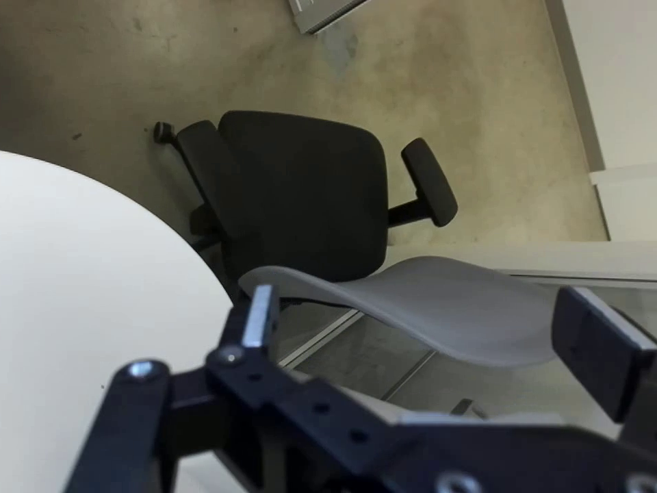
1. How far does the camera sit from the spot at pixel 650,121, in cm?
323.5 cm.
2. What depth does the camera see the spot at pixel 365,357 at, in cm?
Approximately 145.5 cm.
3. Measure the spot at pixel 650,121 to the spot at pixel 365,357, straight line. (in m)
About 2.857 m, straight-line.
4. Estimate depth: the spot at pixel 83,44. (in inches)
Close to 54.9 in.
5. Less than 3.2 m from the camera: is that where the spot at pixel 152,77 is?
yep
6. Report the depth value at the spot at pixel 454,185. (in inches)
It's about 98.3 in away.
